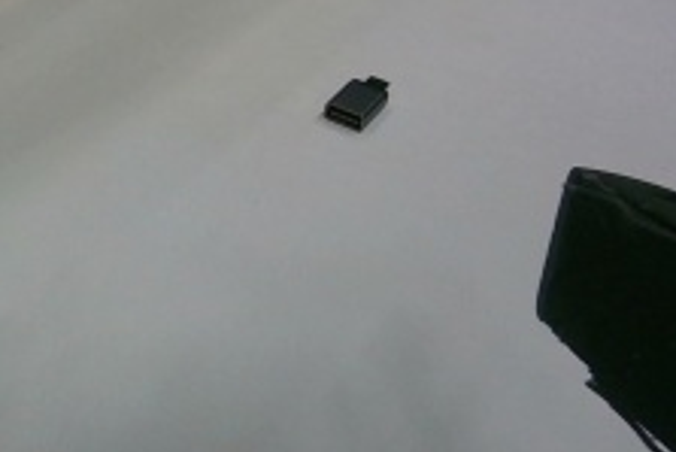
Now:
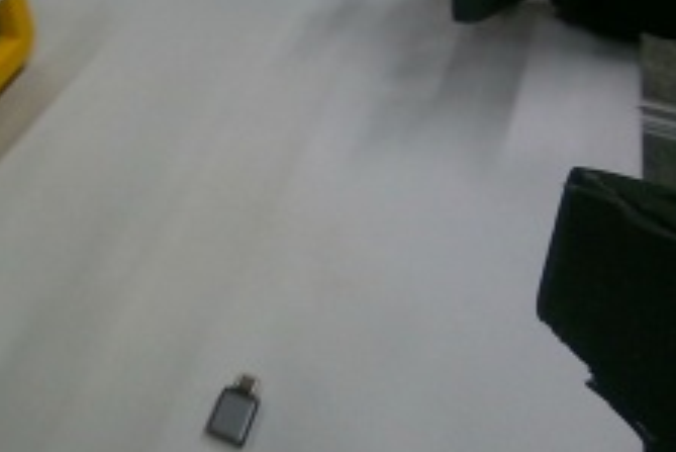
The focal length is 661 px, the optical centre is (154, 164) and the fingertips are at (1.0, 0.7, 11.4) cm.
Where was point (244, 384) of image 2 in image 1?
[373, 80]
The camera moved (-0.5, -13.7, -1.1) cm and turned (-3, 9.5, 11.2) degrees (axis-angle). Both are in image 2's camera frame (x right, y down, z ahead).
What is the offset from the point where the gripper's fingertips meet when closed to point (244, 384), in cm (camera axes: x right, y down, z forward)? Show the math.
Same point in image 1: (373, 80)
Lens distortion: small
With the camera's turn undone = (373, 80) rotated by (3, -9.5, -11.2) degrees = (236, 19)
Disparity in y = 19 - 384 = -365 px
Pixels from centre = 19 - 164 = -145 px
Depth = (focal length · move down - pixels from centre · move ahead) / disparity = (661 · (-13.7) - (-145) · (-1.1)) / (-365) = (-9055.7 - 159.5) / (-365) = -9215.2 / (-365) = 25.2 cm
Right of the camera = (x - centre x) · depth / focal length = (244 - 154) · 25.2 / 661 = 3.4 cm
Down from the camera = (y - centre y) · depth / focal length = (384 - 164) · 25.2 / 661 = 8.4 cm
Offset = (right, down, depth) - fingertips = (3.4, 8.4, 25.2) - (1.0, 0.7, 11.4) = (2.4, 7.7, 13.8) cm
Between the fingers? no
